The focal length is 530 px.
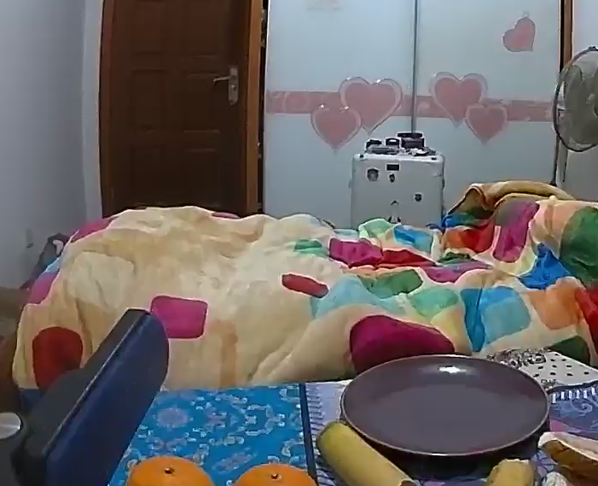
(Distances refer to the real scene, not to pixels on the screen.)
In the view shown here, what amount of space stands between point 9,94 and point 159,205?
1.22 m

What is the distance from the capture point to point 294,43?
2.20 meters

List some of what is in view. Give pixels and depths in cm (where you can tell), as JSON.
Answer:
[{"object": "purple plate", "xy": [444, 403], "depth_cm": 49.0}, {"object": "colourful blanket", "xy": [384, 287]}]

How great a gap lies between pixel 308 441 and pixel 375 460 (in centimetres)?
9.8

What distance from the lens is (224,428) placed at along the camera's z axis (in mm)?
480

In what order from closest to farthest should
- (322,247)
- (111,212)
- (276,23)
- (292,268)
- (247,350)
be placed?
(247,350)
(292,268)
(322,247)
(276,23)
(111,212)

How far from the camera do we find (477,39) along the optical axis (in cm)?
219.6

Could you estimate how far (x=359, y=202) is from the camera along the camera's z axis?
203.3 centimetres

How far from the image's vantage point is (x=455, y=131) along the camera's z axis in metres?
2.30

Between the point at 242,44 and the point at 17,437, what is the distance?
288.6cm

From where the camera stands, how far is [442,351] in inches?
28.41

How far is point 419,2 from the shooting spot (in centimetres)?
215.1

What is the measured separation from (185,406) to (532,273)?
0.77m

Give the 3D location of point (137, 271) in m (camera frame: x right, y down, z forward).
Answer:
(-0.280, 0.054, 0.882)

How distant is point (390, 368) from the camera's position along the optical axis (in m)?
0.55

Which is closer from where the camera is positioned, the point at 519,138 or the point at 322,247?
the point at 322,247

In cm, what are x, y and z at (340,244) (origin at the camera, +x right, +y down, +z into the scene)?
(10.0, 0.4, 126.3)

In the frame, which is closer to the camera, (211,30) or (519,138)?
(519,138)
